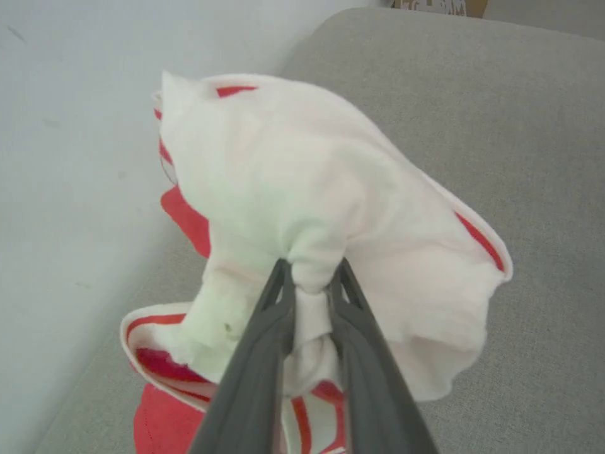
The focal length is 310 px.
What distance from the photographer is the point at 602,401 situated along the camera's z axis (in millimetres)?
215

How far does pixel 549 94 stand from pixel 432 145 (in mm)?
180

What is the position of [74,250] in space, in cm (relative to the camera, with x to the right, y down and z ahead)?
(-23.0, 2.4, 32.0)

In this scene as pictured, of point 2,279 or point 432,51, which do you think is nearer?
point 2,279

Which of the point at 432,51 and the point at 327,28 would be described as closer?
the point at 432,51

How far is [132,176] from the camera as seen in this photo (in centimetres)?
34.3

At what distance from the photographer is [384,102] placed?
0.403 meters

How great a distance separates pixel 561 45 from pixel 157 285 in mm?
622

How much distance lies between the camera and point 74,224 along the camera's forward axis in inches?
12.16

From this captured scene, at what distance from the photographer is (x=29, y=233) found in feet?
0.908

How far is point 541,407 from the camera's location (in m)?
0.217

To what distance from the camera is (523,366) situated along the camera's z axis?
231 millimetres

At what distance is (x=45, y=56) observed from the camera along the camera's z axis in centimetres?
23.0

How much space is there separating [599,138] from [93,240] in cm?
57.0

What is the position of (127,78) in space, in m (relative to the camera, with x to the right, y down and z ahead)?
(-0.164, -0.139, 0.290)

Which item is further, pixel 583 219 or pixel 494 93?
pixel 494 93

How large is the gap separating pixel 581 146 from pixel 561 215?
10.5cm

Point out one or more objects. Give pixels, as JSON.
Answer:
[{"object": "garment", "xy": [312, 176]}]
